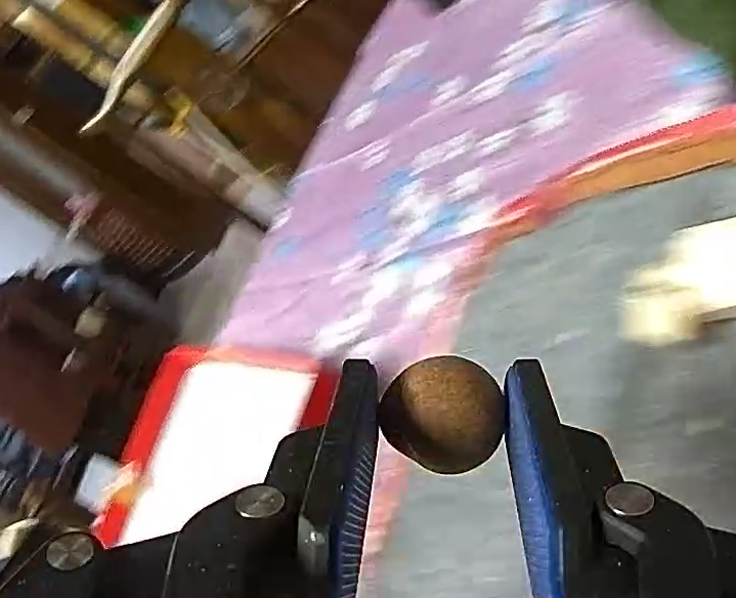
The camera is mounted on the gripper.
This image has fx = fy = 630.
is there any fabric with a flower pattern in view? Yes, there is.
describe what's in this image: A black gripper with blue inner pads holds a round brown object above a blurry scene with a pink floral cloth, a grey surface and a red-edged white panel.
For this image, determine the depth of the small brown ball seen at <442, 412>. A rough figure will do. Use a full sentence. Relative to the camera, the small brown ball seen at <442, 412> sits at a depth of 0.11 meters.
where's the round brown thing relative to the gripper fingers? It's held between the two gripper fingers.
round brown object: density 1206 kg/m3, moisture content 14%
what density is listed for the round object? 1206 kg/m3
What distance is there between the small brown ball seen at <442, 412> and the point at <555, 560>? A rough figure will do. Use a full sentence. Going straight from the small brown ball seen at <442, 412> to the point at <555, 560> covers 0.04 meters.
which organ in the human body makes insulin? The pancreas.
